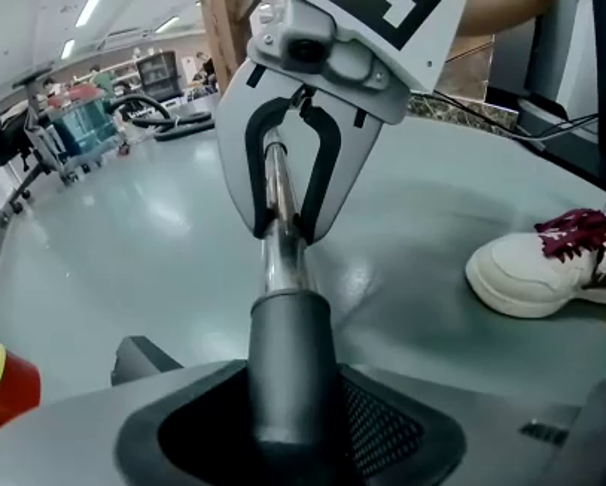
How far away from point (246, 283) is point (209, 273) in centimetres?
6.0

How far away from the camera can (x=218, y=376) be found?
0.074 m

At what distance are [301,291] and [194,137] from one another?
1043 millimetres

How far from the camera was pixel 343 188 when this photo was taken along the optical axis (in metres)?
0.152

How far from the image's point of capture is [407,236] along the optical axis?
30.8 cm

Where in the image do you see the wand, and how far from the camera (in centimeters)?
(282, 215), 16.2 centimeters

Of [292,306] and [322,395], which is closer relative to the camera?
[322,395]

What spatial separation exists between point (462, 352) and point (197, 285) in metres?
0.314

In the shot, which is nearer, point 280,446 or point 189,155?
point 280,446

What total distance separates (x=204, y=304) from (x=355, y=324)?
0.174 metres

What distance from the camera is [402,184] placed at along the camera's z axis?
1.373 feet

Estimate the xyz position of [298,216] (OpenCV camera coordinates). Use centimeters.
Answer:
(-0.3, -2.0, 16.9)

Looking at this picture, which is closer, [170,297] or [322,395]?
[322,395]

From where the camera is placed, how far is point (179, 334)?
22.0cm

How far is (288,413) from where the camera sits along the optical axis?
0.226ft

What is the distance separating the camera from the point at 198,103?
6.930 feet

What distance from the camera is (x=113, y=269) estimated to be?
0.309m

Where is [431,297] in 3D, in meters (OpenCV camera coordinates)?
(0.145, 0.060, 0.232)
